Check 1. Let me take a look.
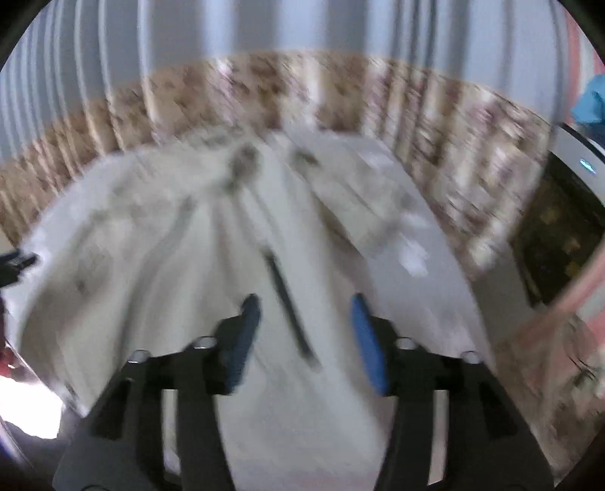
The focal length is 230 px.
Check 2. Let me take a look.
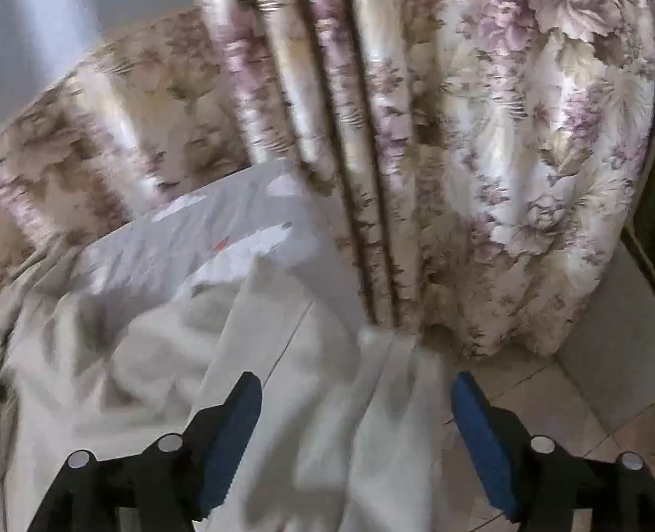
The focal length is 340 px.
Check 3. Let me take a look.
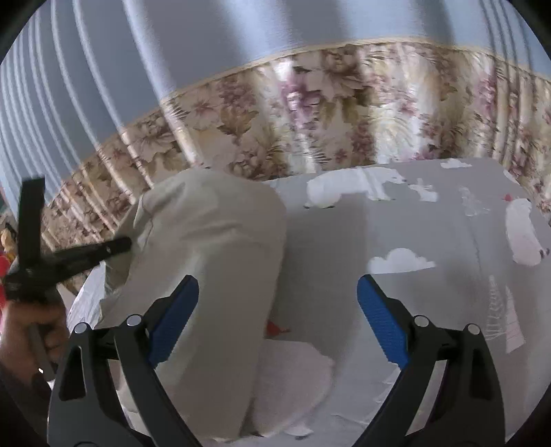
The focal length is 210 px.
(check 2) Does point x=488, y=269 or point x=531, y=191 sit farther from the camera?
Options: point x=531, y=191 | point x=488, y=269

point x=488, y=269

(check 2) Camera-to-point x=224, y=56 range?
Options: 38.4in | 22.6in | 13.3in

13.3in

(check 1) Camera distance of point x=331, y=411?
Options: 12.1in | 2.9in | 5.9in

5.9in

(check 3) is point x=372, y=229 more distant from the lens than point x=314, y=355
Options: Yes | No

Yes

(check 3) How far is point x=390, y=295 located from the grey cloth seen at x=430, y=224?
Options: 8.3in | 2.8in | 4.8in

4.8in

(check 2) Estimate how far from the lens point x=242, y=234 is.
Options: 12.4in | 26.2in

12.4in

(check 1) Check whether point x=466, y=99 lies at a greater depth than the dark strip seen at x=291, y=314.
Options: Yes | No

Yes

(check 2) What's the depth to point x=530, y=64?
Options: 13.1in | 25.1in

13.1in

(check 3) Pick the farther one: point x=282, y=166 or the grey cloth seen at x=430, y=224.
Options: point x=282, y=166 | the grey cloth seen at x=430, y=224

point x=282, y=166

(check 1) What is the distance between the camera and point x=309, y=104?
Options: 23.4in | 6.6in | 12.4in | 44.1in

23.4in

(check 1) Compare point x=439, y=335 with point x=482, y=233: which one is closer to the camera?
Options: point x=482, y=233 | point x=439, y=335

point x=439, y=335

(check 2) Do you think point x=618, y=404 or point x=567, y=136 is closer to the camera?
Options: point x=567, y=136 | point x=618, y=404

point x=567, y=136

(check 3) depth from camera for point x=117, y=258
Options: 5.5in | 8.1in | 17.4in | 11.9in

8.1in

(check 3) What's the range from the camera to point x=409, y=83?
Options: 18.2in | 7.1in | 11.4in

11.4in

